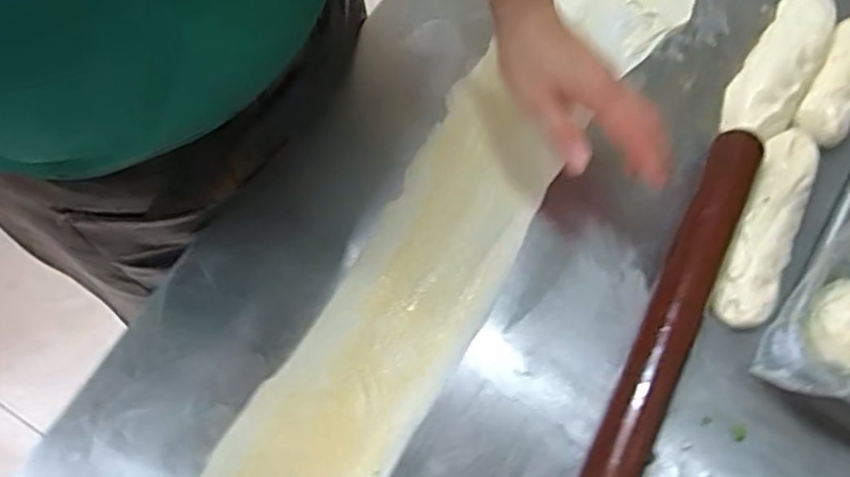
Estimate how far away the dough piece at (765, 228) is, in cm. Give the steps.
Endpoints: (800, 130), (734, 329)
True span ≈ 16.5 cm
Span in pixels = √((800 - 734)² + (329 - 130)²) = 210 px
Focal length ≈ 660 px
Distance = focal length · true span / span in pixels = 660 · 16.5 / 210 = 51.9 cm
